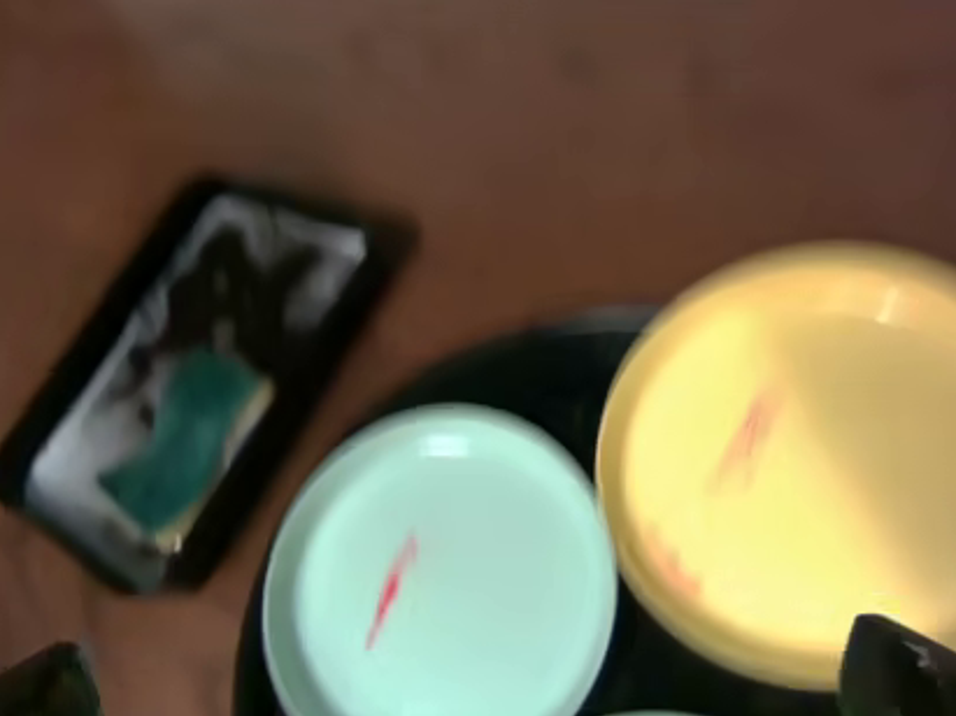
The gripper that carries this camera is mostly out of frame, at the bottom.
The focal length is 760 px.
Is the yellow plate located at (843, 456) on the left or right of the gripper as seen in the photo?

Pretty sure it's right.

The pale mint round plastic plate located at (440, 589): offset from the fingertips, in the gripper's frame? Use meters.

Move the gripper 0.005 m to the left, 0.169 m down and 0.241 m forward.

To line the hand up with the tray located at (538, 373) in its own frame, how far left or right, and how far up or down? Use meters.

To center the tray located at (538, 373) on the tool axis, the gripper moves 0.048 m to the right and 0.079 m down.

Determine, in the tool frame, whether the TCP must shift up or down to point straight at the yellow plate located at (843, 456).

In the gripper's own frame, the vertical direction toward the yellow plate located at (843, 456) is down.

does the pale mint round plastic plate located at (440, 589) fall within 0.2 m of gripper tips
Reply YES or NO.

NO

